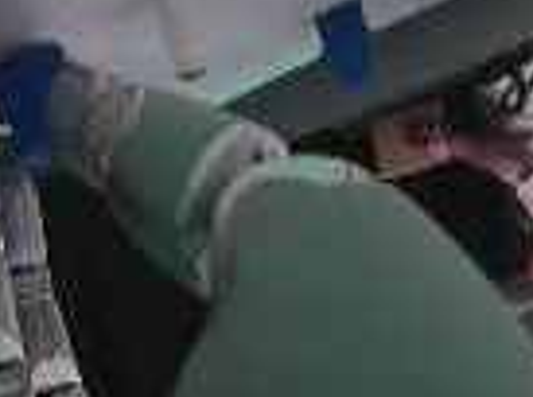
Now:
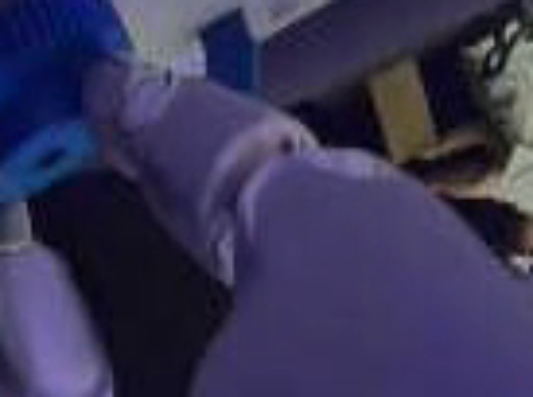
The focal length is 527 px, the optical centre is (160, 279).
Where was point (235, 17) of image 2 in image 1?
[353, 7]
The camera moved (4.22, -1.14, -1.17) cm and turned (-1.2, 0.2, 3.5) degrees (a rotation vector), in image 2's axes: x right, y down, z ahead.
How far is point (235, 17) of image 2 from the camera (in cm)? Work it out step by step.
Same point in image 1: (353, 7)
Lens distortion: too large to triangulate
Estimated depth: about 20.2 cm
